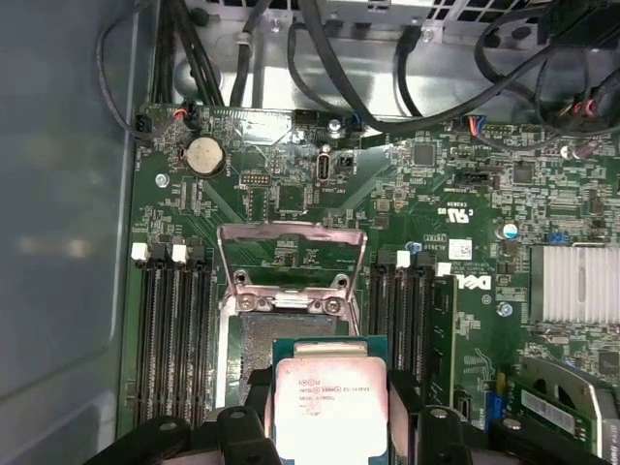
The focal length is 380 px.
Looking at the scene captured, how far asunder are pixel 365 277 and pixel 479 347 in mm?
76

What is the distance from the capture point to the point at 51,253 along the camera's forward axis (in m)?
0.15

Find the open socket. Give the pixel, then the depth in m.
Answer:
(254, 354), 0.207 m

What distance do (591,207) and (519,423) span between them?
0.569 ft

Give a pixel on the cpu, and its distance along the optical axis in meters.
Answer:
(328, 388), 0.143 meters

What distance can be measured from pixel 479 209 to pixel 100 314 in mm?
211

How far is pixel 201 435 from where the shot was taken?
0.10 m

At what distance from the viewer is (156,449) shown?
9.1 centimetres

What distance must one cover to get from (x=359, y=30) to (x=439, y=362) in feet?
0.66

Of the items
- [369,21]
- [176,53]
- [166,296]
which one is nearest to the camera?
[369,21]

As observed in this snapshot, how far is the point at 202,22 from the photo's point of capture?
0.23 meters

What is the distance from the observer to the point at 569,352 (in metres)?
0.22

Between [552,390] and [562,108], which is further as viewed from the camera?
[562,108]

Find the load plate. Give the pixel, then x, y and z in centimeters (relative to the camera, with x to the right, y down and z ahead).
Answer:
[292, 233], at (-1.0, -0.2, 21.4)

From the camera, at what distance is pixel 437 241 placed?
217mm

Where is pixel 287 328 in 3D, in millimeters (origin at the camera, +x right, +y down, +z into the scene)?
(-12, 50, 208)

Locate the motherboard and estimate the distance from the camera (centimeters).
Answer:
[436,194], 21.9 centimeters

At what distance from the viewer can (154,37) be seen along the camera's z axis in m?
0.23

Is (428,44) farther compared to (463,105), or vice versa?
(428,44)

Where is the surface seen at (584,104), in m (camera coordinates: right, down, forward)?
(0.153, -0.074, 0.211)

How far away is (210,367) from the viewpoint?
20.9cm
